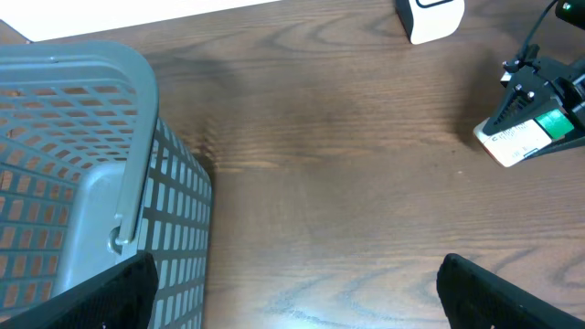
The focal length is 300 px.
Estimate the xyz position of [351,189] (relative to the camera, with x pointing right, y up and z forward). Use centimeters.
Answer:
(9.2, -4.0, 48.3)

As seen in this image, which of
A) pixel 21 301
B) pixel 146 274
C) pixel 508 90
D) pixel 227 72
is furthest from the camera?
pixel 227 72

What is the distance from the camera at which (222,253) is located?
474 millimetres

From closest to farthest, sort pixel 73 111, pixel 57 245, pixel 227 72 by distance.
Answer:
1. pixel 73 111
2. pixel 57 245
3. pixel 227 72

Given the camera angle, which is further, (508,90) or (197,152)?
(197,152)

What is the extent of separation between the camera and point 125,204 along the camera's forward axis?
0.692ft

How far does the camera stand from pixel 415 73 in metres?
0.530

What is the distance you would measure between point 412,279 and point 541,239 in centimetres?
20.0

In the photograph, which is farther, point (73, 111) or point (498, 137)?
point (498, 137)

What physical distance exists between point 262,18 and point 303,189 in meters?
0.360

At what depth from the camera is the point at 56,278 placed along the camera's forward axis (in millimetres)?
450

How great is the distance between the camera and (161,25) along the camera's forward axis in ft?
2.021

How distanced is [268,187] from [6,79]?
338 millimetres

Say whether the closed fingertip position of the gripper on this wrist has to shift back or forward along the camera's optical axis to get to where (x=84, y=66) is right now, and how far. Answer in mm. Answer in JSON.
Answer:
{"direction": "forward", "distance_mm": 172}

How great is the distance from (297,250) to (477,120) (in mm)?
369

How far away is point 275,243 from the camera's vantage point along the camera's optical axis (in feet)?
1.543

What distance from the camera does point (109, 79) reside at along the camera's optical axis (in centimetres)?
28.0

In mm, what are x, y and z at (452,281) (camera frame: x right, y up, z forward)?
(47, -35, 87)

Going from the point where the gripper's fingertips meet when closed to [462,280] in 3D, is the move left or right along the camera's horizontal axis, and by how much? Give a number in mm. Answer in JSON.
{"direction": "right", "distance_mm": 48}

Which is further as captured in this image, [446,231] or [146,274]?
[446,231]

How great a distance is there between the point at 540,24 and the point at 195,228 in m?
0.683

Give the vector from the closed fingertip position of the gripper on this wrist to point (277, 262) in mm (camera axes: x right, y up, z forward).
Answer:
(-26, -119, 367)

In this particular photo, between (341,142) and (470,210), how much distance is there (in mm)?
227

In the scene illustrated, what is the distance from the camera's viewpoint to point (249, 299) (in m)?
0.451

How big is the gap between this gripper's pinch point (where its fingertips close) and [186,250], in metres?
0.292

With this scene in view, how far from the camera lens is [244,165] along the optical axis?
51.1 cm

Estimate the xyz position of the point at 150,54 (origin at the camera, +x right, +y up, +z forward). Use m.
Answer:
(-0.293, 0.224, 0.598)
